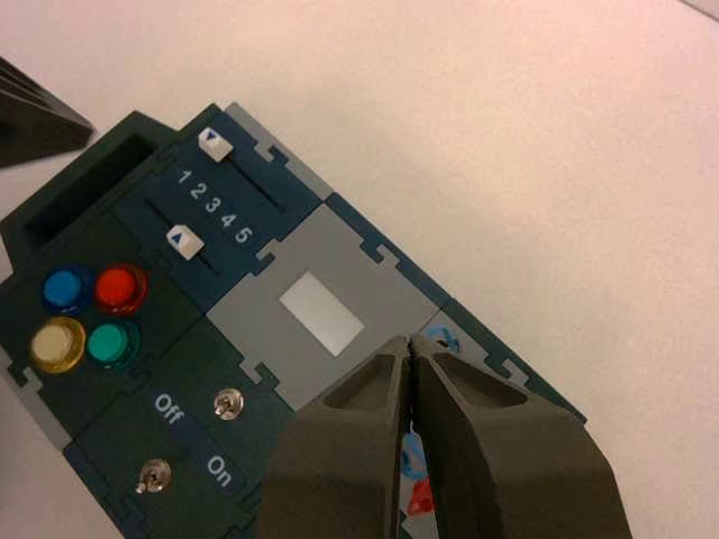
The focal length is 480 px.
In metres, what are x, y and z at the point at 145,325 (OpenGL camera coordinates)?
(-0.128, -0.033, -0.291)

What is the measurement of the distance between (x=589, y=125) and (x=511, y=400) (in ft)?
1.25

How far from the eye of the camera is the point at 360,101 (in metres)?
0.42

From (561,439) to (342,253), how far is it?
22.7 cm

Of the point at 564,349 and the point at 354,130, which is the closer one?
the point at 564,349

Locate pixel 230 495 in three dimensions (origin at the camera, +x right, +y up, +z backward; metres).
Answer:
(-0.069, -0.122, -0.261)

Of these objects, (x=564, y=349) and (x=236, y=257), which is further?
(x=564, y=349)

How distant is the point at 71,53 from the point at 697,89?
57.6cm

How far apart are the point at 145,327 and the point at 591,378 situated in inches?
12.00

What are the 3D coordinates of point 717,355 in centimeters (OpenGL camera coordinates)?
(26.3, -6.4, -33.7)

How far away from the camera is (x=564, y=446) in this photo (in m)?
0.07

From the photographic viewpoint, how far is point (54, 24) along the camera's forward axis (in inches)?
18.87

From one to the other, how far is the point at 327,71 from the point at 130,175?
0.20m

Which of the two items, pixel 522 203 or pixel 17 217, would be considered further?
pixel 522 203

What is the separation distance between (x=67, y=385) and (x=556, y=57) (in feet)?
1.49

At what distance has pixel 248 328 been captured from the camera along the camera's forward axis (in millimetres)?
286

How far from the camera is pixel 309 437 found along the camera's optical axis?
0.08m

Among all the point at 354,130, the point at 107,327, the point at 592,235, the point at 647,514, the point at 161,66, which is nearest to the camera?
the point at 107,327

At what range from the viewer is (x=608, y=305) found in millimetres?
354

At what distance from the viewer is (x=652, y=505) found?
12.38 inches

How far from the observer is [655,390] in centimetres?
33.4

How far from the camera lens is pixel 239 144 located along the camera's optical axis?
320mm

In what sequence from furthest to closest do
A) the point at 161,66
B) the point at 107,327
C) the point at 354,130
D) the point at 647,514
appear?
1. the point at 161,66
2. the point at 354,130
3. the point at 647,514
4. the point at 107,327
